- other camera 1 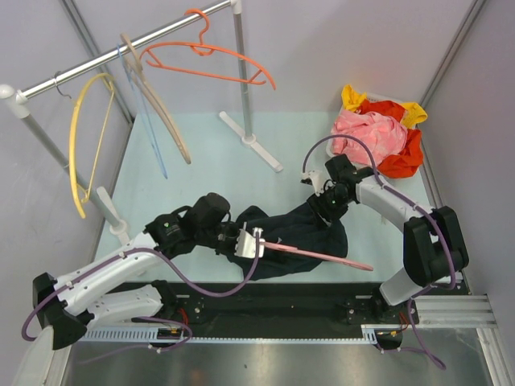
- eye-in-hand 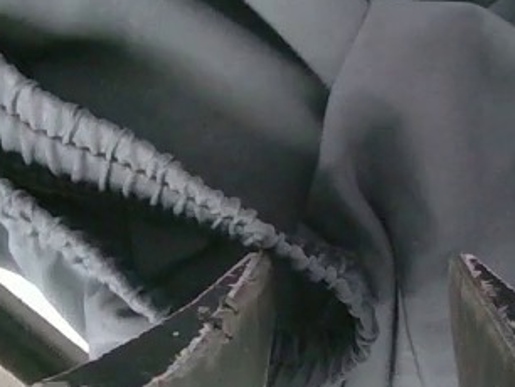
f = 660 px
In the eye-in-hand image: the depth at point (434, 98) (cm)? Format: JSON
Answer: {"result_cm": 14.0}
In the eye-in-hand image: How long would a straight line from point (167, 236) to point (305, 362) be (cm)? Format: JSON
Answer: {"result_cm": 4.3}
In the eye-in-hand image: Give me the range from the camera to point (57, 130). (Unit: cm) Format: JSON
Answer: {"result_cm": 14.3}
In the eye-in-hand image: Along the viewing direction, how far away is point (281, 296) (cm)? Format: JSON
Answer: {"result_cm": 15.1}
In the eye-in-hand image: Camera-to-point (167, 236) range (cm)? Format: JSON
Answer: {"result_cm": 15.3}
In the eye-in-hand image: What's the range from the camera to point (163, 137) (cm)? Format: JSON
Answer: {"result_cm": 14.9}
